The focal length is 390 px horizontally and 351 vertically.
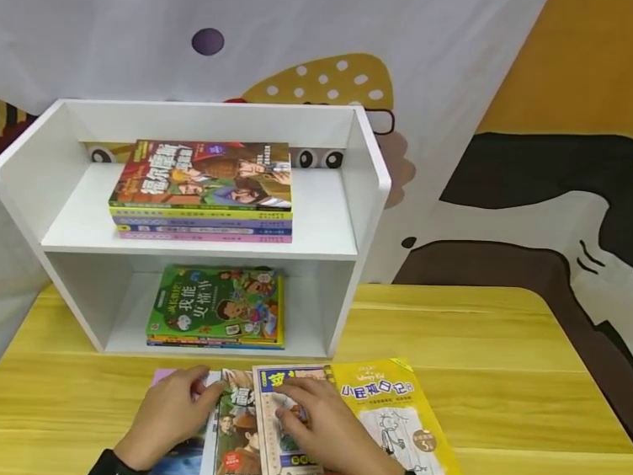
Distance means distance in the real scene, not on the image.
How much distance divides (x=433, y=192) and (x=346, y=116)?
204 millimetres

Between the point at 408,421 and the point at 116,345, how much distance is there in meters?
0.49

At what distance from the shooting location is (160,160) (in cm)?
47.7

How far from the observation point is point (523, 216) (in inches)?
29.15

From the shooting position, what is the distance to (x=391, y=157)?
1.952ft

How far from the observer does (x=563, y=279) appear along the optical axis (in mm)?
791

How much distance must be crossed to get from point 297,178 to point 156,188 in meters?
0.23

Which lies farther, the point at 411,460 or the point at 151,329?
the point at 151,329

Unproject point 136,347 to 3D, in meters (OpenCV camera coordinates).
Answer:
(-0.309, 0.210, 0.632)

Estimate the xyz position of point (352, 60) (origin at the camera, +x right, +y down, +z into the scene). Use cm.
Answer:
(4.1, -23.4, 50.5)

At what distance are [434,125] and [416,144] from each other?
0.106 feet

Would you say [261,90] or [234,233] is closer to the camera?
[234,233]

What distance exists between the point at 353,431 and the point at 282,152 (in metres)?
0.40

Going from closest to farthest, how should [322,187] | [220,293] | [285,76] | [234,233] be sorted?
1. [234,233]
2. [285,76]
3. [322,187]
4. [220,293]

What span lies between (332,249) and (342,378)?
27.1cm

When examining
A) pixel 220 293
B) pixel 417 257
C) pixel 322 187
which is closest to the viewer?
pixel 322 187

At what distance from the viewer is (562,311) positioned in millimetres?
808

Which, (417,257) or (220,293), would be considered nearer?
(220,293)

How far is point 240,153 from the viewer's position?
0.51 m

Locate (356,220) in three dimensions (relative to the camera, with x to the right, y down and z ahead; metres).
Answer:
(0.048, -0.022, 0.505)

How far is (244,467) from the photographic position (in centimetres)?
50.5

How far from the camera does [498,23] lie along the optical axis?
47.6 cm

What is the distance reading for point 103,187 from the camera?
521mm
